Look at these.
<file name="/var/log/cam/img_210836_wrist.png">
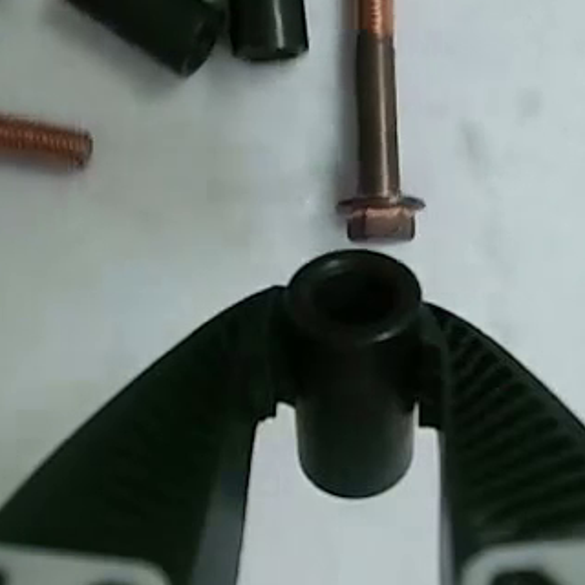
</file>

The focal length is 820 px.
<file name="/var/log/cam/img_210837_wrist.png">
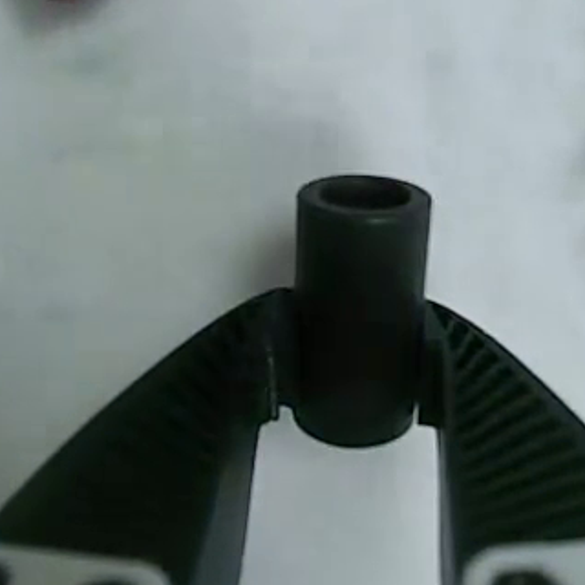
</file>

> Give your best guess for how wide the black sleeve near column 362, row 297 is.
0.020 metres
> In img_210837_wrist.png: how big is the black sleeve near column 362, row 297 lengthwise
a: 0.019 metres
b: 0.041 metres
b
